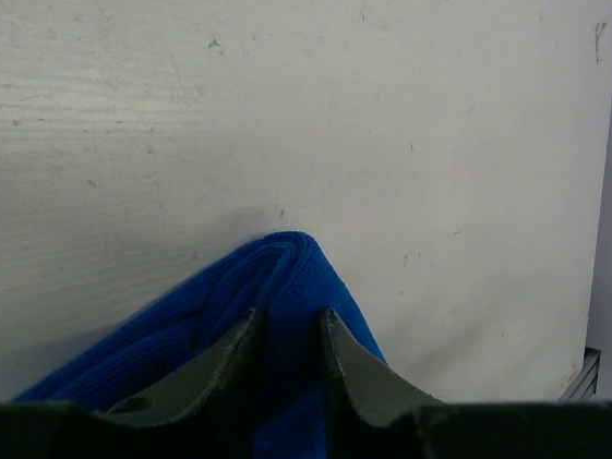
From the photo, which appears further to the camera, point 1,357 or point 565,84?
point 565,84

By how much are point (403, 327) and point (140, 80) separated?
7.82 inches

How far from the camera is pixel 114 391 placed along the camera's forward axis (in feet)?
0.43

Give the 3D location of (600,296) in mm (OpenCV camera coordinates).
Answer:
(450, 101, 630)

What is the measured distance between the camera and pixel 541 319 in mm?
446

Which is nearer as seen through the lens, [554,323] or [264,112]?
[264,112]

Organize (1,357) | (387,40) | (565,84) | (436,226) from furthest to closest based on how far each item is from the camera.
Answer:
(565,84) > (436,226) > (387,40) > (1,357)

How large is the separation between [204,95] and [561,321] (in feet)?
1.68

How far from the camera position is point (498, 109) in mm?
316

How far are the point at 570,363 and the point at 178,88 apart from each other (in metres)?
0.61

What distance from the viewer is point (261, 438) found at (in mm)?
135

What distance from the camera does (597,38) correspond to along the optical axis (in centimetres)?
46.5

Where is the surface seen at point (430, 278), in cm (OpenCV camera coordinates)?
(8.1, 3.2, 27.5)

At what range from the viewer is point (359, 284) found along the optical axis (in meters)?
0.23

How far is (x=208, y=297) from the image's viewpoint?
153 mm

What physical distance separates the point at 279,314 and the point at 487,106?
0.24m

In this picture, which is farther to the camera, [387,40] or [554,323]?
[554,323]

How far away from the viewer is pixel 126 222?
0.14 m

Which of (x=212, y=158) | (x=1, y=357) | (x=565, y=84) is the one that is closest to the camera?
(x=1, y=357)

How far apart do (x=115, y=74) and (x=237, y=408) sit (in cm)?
10.5

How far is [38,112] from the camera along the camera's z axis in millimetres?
120

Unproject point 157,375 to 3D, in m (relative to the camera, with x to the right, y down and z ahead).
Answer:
(-0.050, 0.049, 0.141)

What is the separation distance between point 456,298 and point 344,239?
0.14 metres
